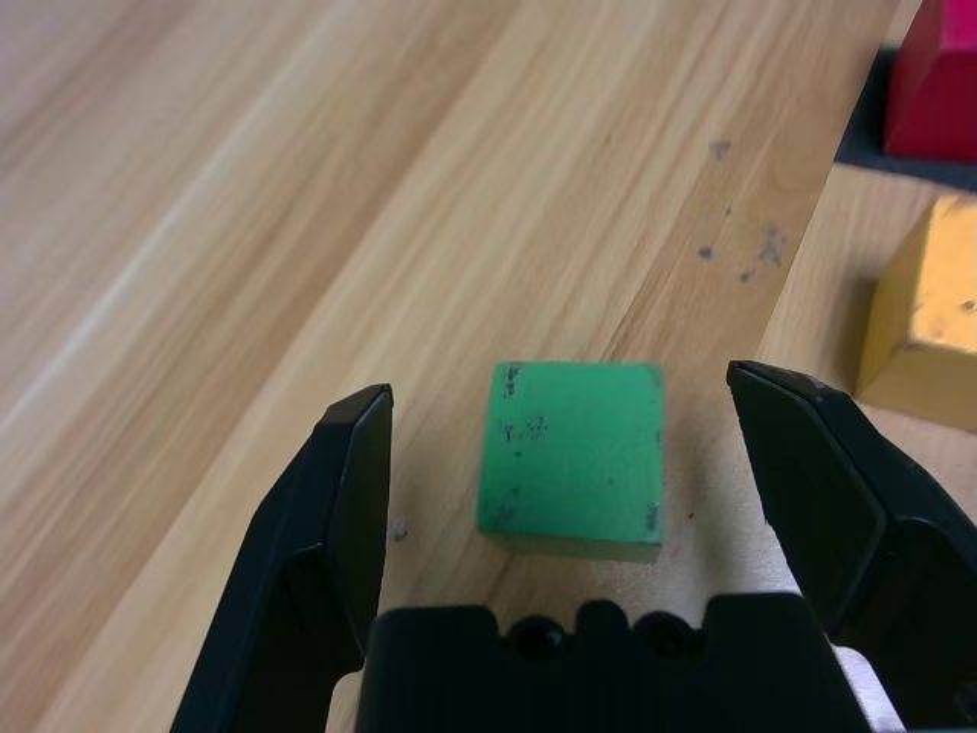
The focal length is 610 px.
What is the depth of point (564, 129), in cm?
21.5
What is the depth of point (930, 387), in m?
0.14
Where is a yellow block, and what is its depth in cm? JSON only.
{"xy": [921, 339], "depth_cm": 13.1}
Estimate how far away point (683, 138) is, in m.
0.20
